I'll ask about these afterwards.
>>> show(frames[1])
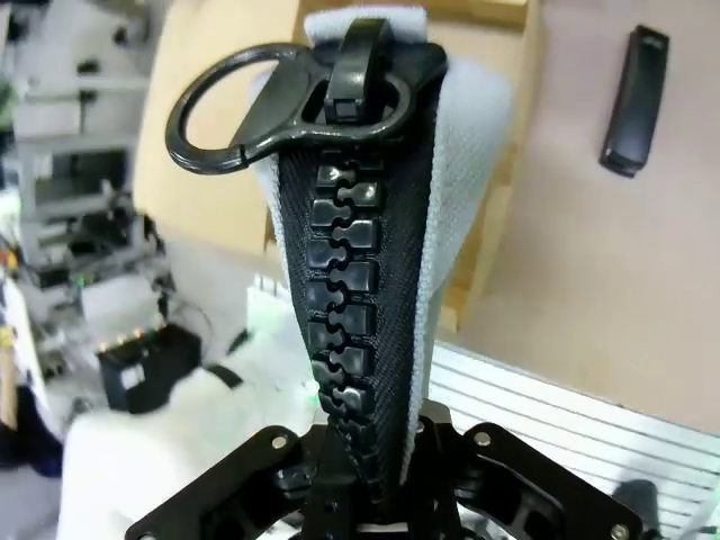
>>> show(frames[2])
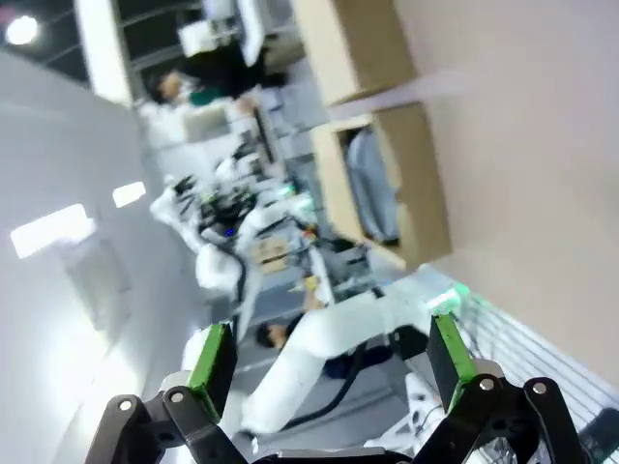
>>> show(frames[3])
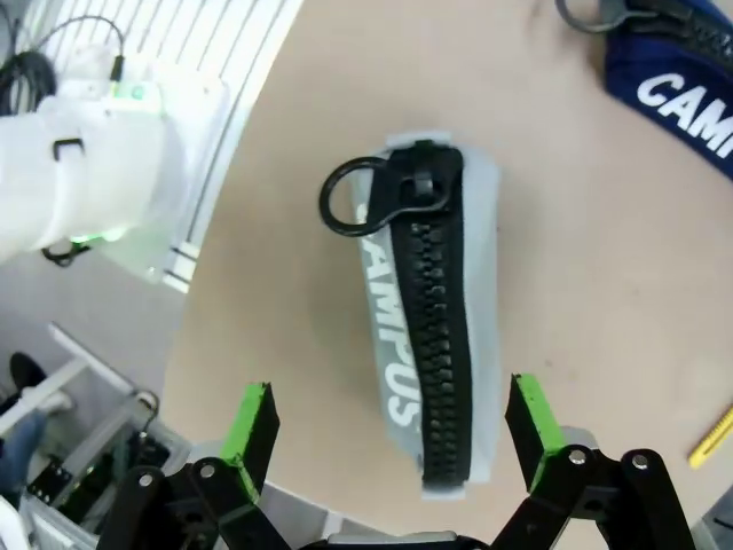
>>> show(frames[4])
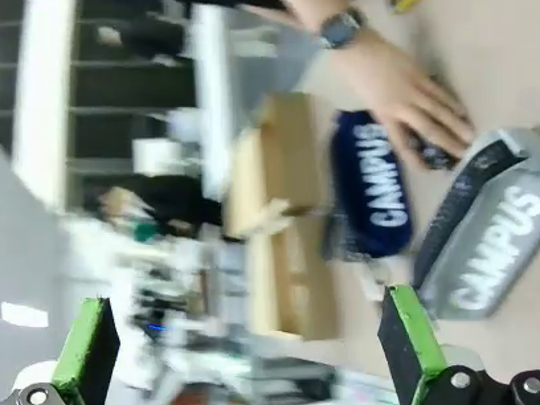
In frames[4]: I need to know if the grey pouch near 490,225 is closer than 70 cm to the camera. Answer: yep
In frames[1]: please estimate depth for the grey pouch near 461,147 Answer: approximately 7 cm
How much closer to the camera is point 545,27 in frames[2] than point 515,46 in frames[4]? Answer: 20 cm
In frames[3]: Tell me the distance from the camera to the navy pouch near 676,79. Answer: approximately 18 cm
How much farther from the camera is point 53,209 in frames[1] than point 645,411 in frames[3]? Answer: 118 cm
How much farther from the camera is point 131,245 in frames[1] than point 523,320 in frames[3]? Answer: 171 cm
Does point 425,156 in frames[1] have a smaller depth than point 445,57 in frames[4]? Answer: yep
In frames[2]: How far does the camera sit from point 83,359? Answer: approximately 201 cm
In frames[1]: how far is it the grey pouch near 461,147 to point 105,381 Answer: approximately 221 cm
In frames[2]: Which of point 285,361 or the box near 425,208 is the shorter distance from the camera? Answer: the box near 425,208
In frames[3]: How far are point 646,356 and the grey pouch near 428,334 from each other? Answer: approximately 21 cm
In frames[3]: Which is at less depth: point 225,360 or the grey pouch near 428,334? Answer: the grey pouch near 428,334
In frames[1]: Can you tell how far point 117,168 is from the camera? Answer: approximately 184 cm
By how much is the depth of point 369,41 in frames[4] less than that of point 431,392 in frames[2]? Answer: 42 cm
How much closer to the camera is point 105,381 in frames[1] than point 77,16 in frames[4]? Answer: 395 cm
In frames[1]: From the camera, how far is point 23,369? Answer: approximately 162 cm
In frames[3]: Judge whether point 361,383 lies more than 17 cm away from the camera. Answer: yep
